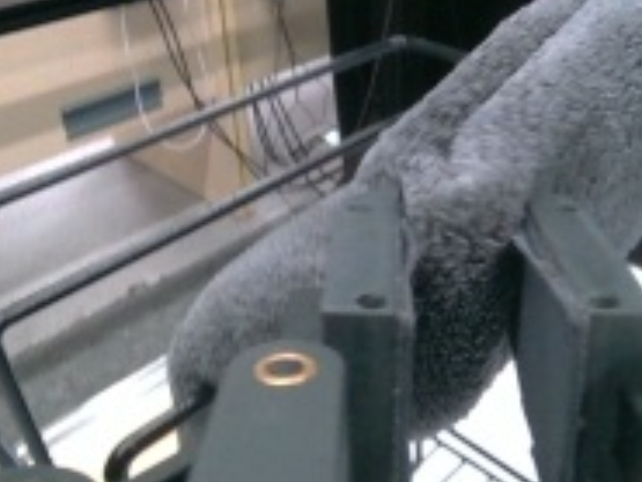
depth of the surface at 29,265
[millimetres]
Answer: 1743 millimetres
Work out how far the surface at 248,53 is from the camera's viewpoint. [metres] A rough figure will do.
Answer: 1.68 metres
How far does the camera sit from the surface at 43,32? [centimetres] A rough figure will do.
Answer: 137 centimetres
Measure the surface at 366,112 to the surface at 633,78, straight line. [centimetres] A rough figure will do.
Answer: 144 centimetres
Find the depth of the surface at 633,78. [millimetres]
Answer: 136 millimetres
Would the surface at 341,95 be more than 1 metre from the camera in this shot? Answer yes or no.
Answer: Yes
